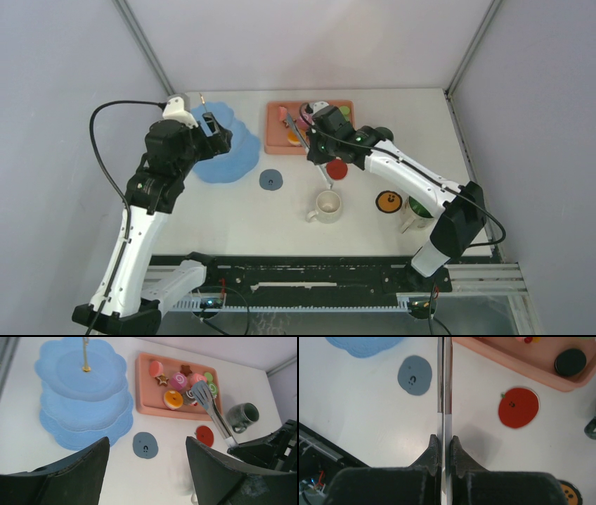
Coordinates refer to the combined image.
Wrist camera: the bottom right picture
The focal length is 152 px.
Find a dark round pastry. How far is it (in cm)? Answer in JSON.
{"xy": [570, 361], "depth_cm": 26.5}
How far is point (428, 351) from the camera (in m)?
0.336
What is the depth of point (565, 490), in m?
0.316
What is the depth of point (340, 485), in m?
0.032
